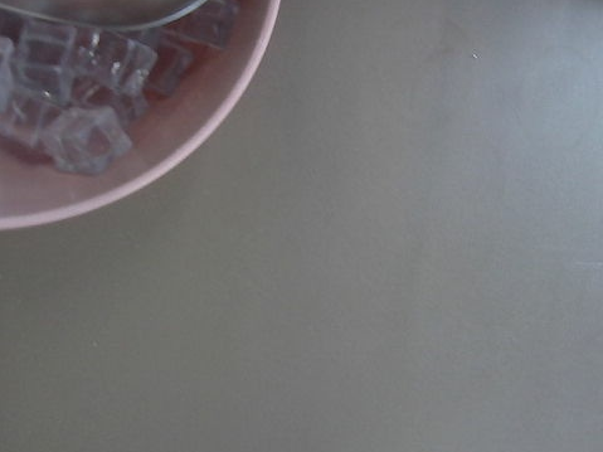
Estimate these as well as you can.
Seen from the camera, pixel 490,268 lies at a depth of 378 mm.
The distance from the camera to pixel 422,403 comes out to 375 mm.
From where the picture was taken, pixel 296,374 is about 340 mm away.
The distance from the camera to pixel 116,127 is 226 mm.
The distance between the lens and pixel 535,32 is 364 mm.
The estimated depth of pixel 505,207 from the camera is 375 mm.
The estimated depth of pixel 271,320 from the camera is 329 mm.
